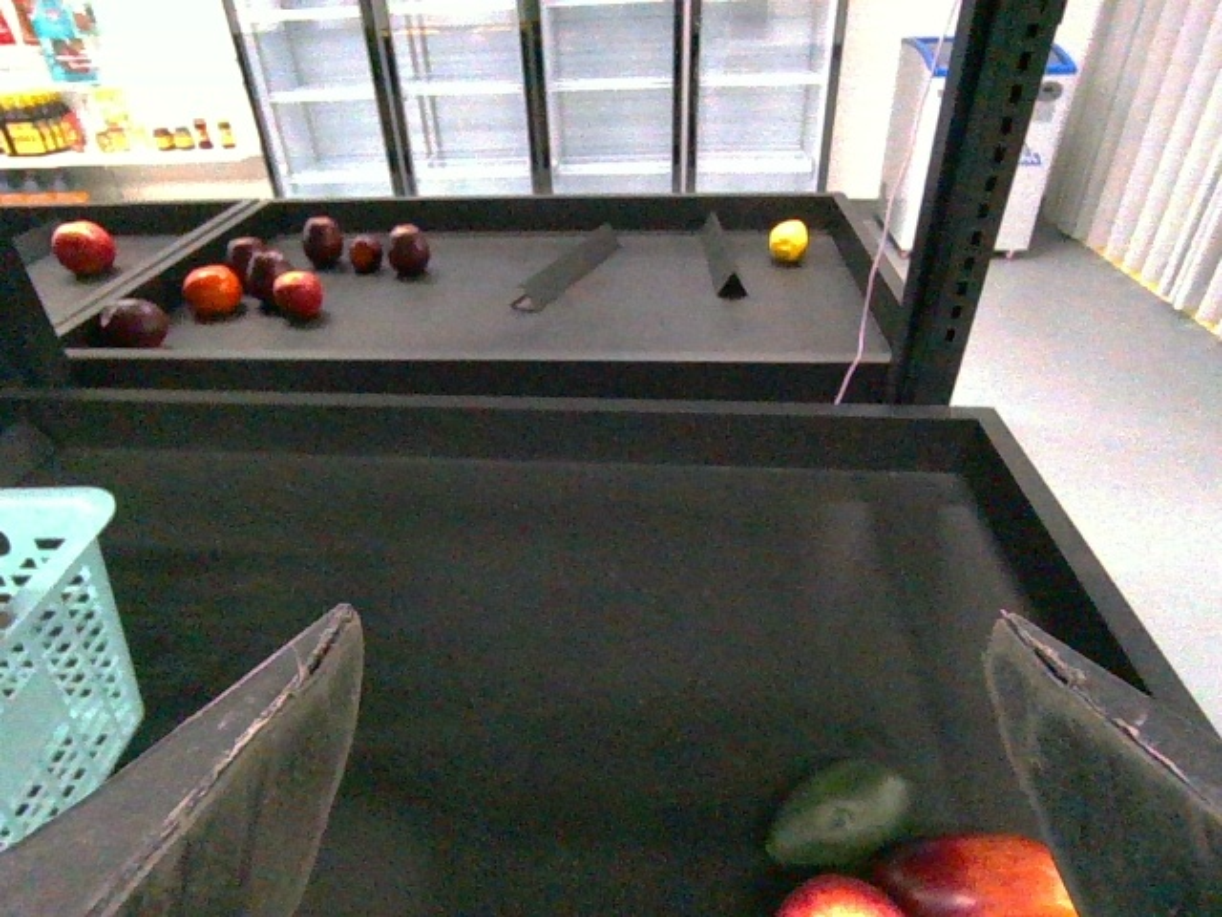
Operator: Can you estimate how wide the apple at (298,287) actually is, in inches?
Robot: Approximately 3 inches.
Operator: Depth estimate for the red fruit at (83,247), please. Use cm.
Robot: Approximately 139 centimeters.
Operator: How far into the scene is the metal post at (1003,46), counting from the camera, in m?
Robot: Approximately 0.63 meters.
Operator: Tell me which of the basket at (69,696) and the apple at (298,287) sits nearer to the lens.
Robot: The basket.
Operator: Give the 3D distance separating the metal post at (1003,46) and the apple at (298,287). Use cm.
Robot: Approximately 100 centimeters.
